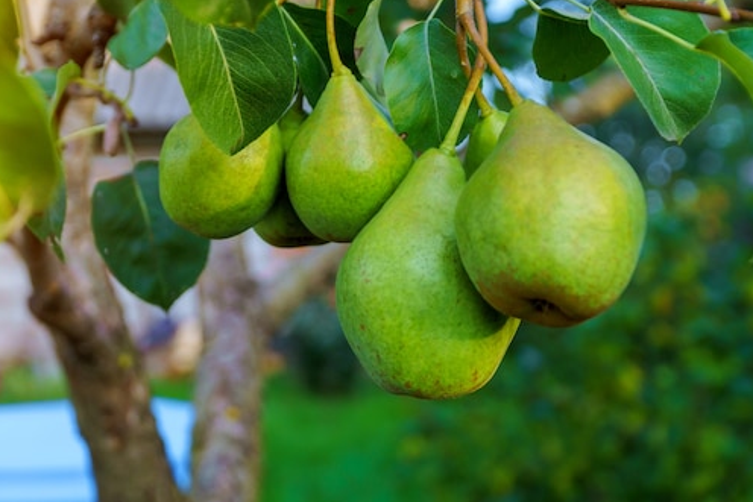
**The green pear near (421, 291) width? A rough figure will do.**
0.07 m

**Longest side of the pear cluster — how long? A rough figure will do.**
0.18 m

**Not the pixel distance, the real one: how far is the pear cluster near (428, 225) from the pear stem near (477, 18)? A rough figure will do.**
0.08 m

